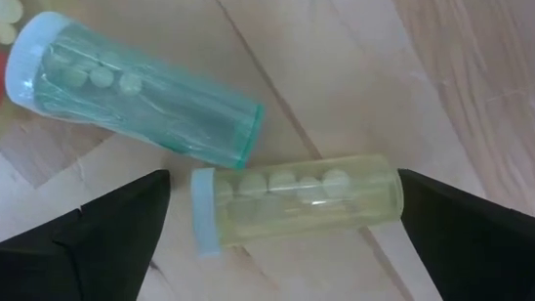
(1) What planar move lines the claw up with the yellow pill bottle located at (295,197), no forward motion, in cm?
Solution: Shift it 0.4cm to the right and 0.3cm down.
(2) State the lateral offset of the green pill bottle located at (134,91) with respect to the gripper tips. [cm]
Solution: Around 4.3cm to the left.
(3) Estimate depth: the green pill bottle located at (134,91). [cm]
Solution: Approximately 8.8cm.
